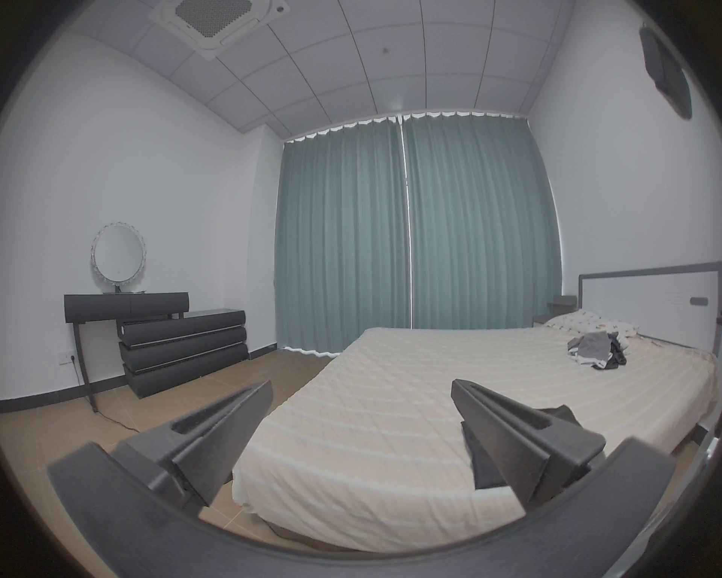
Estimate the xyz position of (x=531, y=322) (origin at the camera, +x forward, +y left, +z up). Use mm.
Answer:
(1612, -1780, -346)

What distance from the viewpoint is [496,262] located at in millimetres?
1706

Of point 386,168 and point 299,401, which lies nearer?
point 299,401

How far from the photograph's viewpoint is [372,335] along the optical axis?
1443 mm

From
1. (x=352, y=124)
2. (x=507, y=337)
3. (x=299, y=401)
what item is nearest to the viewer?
(x=299, y=401)

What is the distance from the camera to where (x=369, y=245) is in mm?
2040

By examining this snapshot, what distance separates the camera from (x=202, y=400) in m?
1.017

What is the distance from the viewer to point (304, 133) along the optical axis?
2.226 metres

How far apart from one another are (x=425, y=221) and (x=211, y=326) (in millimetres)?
2314

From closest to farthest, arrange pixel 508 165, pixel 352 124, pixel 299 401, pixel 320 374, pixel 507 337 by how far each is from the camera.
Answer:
pixel 299 401, pixel 320 374, pixel 507 337, pixel 508 165, pixel 352 124

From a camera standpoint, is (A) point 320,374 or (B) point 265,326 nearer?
(A) point 320,374

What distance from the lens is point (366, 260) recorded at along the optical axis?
205.3cm

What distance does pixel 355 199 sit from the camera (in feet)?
6.801

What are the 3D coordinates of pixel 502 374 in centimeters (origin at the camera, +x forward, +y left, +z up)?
(64.6, -57.9, -34.6)

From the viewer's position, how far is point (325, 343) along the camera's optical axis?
220.3cm

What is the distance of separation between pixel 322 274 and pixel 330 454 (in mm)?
1962

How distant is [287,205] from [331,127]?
1.239 metres

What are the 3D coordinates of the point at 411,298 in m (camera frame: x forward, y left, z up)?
(1.939, -0.521, -0.092)

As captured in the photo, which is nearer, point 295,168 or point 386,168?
point 386,168

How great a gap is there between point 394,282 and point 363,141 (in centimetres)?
177.1

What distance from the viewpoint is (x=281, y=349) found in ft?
7.716

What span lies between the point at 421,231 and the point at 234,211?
2.114 m

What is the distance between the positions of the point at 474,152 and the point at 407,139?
0.789 m
